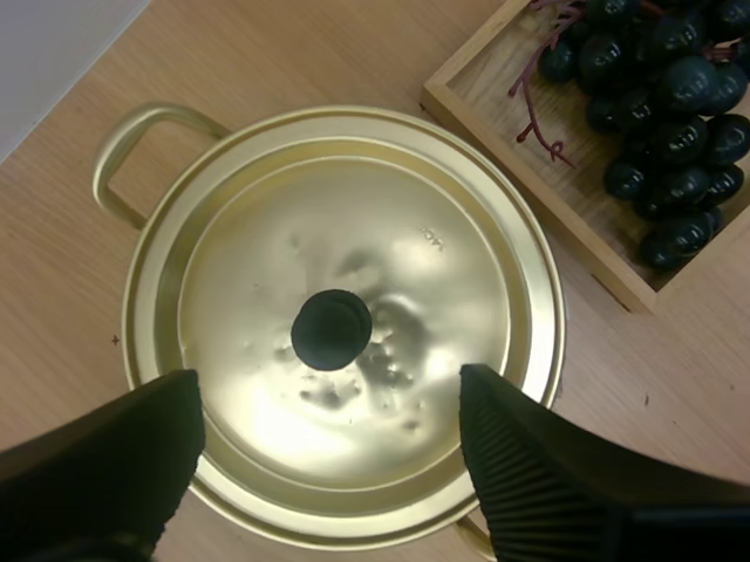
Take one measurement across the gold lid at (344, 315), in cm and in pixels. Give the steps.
Real size ≈ 17.1 cm
Endpoints: (206, 503), (469, 148)
Size in pixels = sqrt((469 - 206)^2 + (503 - 148)^2) = 442 px
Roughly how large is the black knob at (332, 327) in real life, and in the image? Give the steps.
Real size ≈ 3.1 cm
Endpoints: (300, 360), (361, 299)
Size in pixels = sqrt((361 - 300)^2 + (360 - 299)^2) = 86 px
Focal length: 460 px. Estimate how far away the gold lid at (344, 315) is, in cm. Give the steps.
Distance = focal length * real size / size in pixels = 460 * 17.1 / 442 = 17.8 cm
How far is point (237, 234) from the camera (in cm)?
18.1
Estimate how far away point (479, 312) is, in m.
0.18
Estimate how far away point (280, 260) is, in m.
0.18
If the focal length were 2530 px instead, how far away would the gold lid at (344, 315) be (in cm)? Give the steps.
Distance = focal length * real size / size in pixels = 2530 * 17.1 / 442 = 97.9 cm
